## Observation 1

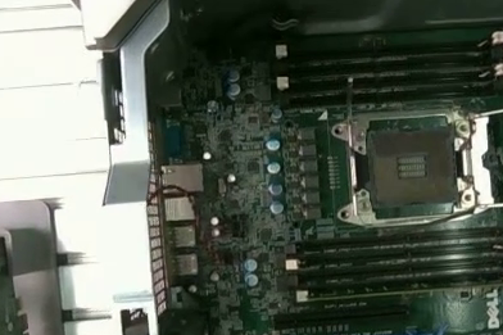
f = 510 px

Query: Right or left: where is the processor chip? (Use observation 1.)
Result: right
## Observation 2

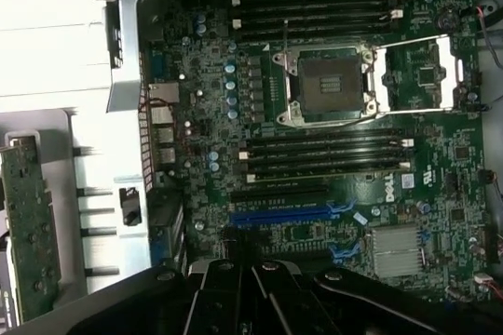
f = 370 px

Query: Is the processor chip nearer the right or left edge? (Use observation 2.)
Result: right
